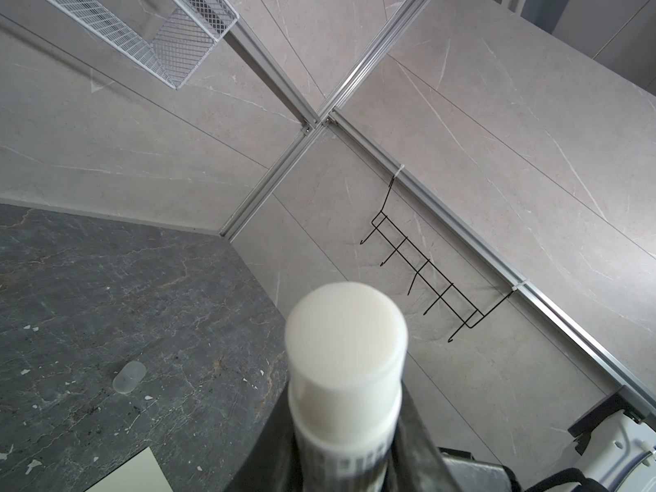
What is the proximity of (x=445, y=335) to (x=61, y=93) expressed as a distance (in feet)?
2.669

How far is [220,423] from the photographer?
16.64 inches

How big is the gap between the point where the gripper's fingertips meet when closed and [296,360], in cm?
5.4

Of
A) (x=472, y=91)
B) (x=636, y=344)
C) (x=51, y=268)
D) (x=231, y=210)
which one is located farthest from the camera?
(x=231, y=210)

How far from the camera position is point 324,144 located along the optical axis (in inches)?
31.85

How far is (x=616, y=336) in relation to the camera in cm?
52.6

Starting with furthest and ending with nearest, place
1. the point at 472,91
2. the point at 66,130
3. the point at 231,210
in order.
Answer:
1. the point at 231,210
2. the point at 472,91
3. the point at 66,130

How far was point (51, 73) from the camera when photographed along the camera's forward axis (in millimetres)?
387

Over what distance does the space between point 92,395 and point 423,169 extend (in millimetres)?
719

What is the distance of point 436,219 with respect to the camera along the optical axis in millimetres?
676

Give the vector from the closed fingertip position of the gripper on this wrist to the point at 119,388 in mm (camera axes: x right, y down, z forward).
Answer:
(-260, 117, 268)

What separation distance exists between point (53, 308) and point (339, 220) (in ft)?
1.871

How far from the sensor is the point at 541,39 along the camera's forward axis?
607 millimetres

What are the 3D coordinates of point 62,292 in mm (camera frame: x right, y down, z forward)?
(-356, 58, 397)

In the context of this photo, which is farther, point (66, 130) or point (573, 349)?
point (573, 349)

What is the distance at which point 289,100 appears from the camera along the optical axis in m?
0.680

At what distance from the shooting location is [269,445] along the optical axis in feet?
0.229

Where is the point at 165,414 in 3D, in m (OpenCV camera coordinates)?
(-0.209, 0.202, 0.379)

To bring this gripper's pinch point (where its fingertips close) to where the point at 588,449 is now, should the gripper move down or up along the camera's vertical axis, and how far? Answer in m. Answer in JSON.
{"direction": "down", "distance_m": 0.144}

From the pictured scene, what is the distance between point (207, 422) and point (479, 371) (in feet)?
1.835

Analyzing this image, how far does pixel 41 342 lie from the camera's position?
34.2cm

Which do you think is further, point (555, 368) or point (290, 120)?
point (290, 120)

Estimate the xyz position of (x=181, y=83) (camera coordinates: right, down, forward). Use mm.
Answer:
(-202, -210, 383)

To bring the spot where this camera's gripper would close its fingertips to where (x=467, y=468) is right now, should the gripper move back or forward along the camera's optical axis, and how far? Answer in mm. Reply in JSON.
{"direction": "forward", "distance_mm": 24}

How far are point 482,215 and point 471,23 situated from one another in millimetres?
478

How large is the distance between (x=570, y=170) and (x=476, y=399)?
0.525m
